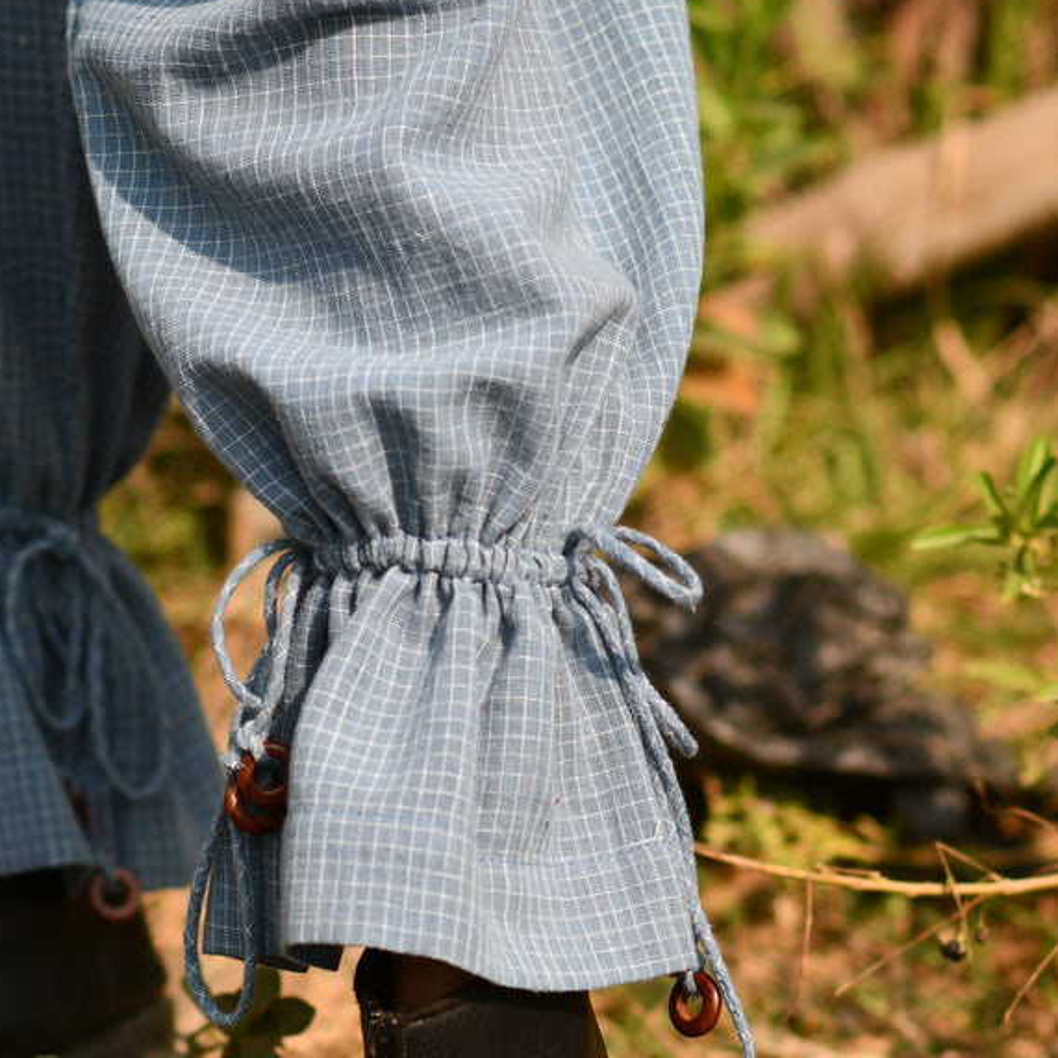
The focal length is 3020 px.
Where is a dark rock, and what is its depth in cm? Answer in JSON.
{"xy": [818, 686], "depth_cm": 141.5}
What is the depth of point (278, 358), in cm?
95.1
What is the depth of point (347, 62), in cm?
94.8
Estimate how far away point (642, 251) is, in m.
1.009
